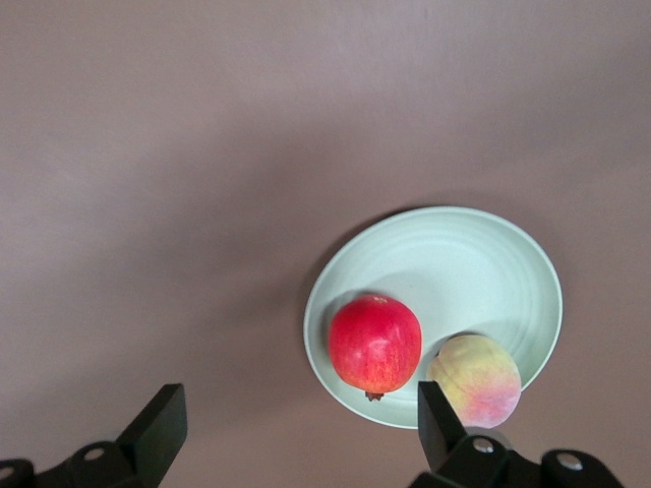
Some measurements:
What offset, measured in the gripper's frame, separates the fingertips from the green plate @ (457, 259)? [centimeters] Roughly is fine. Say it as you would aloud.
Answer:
Right by twelve centimetres, then up by three centimetres, then forward by seventeen centimetres
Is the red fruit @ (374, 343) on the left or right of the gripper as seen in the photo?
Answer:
Right
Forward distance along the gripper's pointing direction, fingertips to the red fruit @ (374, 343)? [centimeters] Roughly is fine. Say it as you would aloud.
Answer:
Twelve centimetres
